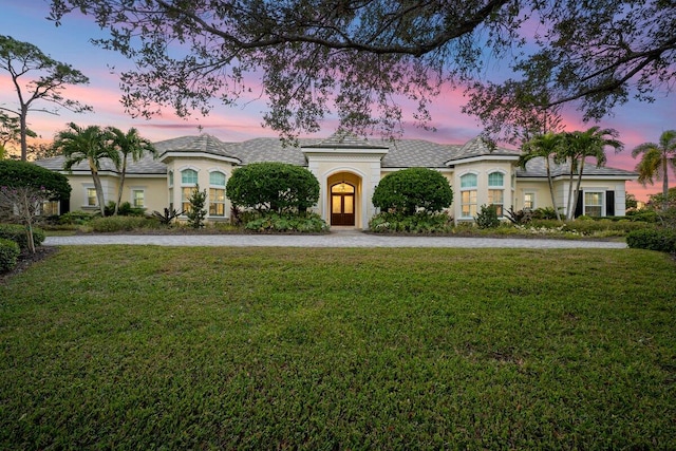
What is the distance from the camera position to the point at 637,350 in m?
3.93

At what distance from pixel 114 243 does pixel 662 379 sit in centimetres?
1173

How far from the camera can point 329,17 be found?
511 cm

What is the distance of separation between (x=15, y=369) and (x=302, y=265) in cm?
437

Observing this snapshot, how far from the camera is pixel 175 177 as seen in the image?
17.2 metres

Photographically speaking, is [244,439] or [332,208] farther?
[332,208]

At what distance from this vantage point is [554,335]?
424 centimetres

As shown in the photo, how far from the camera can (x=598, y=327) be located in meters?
4.38

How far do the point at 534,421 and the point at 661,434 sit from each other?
103 cm

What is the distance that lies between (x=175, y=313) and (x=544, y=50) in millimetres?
7418

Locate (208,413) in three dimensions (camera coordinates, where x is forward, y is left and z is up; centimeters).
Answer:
(295, 119, -173)

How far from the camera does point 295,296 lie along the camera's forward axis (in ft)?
17.3

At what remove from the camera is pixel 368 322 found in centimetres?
447

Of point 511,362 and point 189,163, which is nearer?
point 511,362

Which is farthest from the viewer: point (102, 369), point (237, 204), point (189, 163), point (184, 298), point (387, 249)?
point (189, 163)

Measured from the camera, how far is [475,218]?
57.4 feet

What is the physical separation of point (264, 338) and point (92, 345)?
2.08 m

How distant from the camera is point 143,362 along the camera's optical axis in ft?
11.9

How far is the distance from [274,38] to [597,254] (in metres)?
8.88

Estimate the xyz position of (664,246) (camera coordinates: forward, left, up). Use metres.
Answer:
(8.38, -8.55, -0.55)

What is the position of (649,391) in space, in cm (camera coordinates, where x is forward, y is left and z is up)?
(326, -316, -169)

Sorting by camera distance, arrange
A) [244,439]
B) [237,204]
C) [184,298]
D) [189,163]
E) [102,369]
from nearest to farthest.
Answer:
[244,439] < [102,369] < [184,298] < [237,204] < [189,163]

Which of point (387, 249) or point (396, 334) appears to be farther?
point (387, 249)
